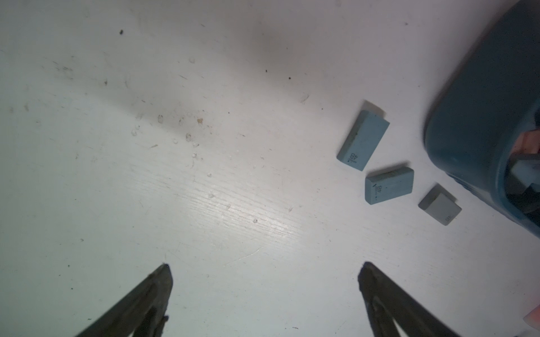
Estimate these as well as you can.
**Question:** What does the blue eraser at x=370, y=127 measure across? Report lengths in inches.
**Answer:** 1.0 in

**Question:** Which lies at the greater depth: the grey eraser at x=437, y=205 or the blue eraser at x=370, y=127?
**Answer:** the grey eraser

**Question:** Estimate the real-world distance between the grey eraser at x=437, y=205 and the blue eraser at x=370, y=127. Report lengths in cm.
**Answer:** 12.7 cm

